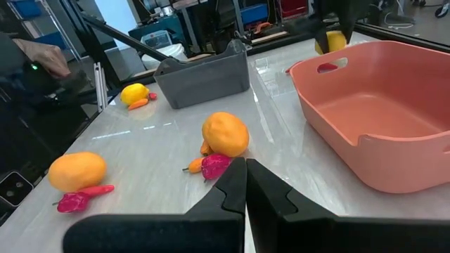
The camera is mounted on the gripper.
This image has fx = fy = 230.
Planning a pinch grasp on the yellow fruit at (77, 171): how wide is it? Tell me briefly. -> The estimated width of the yellow fruit at (77, 171) is 0.051 metres.
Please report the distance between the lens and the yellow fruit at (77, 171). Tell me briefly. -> In camera coordinates, the yellow fruit at (77, 171) has a depth of 0.310 metres.
